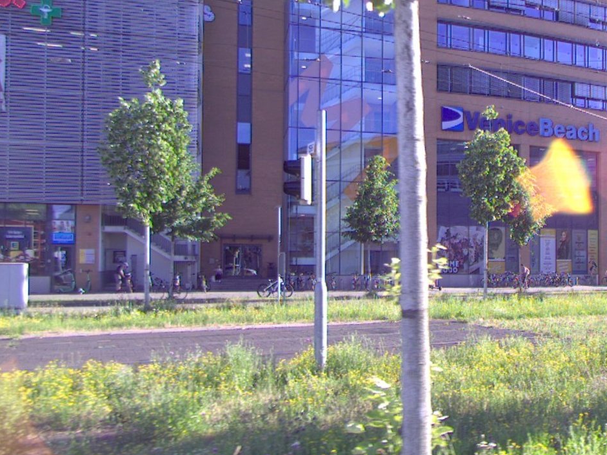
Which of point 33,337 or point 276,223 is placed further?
point 276,223

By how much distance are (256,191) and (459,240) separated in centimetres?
1499

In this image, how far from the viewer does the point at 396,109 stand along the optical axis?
2834mm

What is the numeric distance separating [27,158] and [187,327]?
1001 inches

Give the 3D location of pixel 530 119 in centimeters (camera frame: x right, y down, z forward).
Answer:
(1739, -802, 4680)

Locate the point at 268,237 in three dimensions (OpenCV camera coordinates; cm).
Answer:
(-220, 65, 4373)

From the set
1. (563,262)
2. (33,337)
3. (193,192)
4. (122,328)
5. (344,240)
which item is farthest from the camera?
(563,262)

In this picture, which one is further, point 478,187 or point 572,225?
point 572,225

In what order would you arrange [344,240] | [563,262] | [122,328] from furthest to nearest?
[563,262]
[344,240]
[122,328]

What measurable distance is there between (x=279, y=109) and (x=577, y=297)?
27.6 meters

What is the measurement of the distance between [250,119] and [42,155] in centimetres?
1290

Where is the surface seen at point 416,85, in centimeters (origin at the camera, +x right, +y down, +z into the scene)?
(52, -63, 292)

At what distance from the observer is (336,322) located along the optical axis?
1581 cm

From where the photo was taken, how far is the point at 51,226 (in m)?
37.2

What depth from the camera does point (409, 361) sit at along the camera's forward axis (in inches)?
327

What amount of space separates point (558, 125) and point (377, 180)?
2170 cm

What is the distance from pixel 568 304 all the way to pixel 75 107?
28.5 meters

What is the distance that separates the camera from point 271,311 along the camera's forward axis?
16811mm

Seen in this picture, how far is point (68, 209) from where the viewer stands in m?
37.4

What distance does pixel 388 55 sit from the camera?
9.18ft

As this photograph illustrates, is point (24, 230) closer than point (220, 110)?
Yes

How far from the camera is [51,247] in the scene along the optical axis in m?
37.2

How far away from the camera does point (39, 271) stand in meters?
37.0
